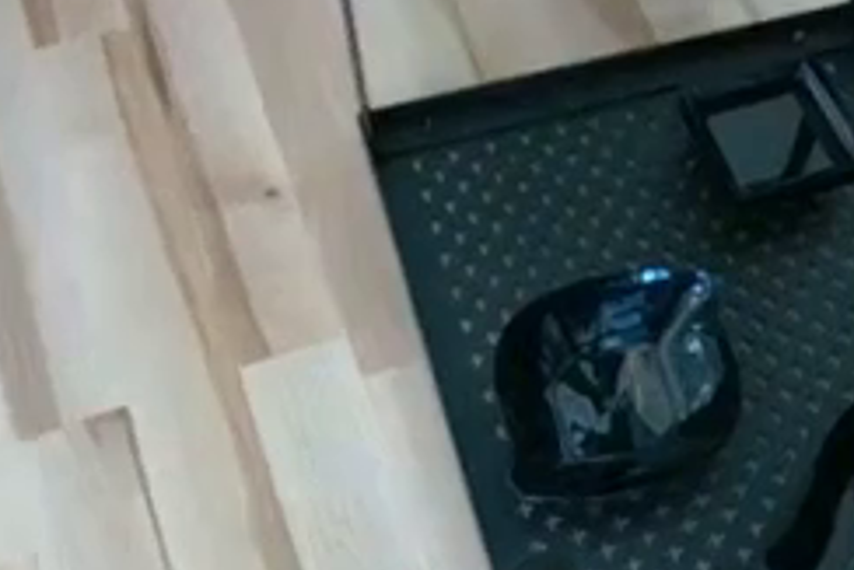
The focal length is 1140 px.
### the small glossy black angular plate at (617, 365) how wide
around 3.3 inches

